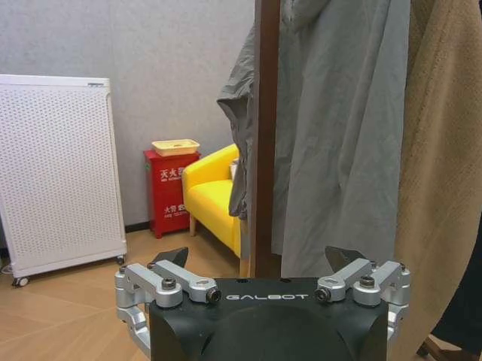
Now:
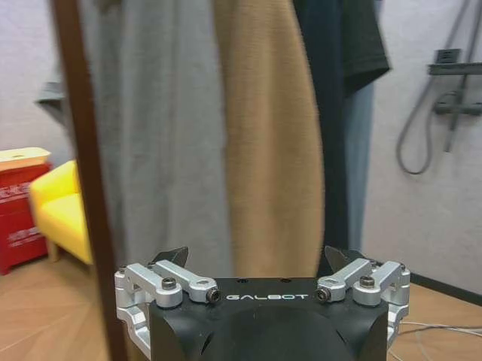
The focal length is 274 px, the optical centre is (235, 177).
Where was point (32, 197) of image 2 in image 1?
[184, 179]
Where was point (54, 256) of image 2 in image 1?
[192, 230]
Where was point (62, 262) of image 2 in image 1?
[197, 236]
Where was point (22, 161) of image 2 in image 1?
[181, 150]
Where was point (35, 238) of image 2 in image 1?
[182, 213]
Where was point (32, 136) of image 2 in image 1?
[187, 130]
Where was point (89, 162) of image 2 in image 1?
[265, 151]
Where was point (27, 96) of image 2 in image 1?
[188, 97]
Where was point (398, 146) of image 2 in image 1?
out of view
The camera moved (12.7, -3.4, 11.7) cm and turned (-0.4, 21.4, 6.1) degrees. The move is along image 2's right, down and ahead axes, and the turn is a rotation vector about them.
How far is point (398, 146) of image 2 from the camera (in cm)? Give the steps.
Match in image 1: out of view, so can't triangulate
Depth by eye: about 131.2 cm
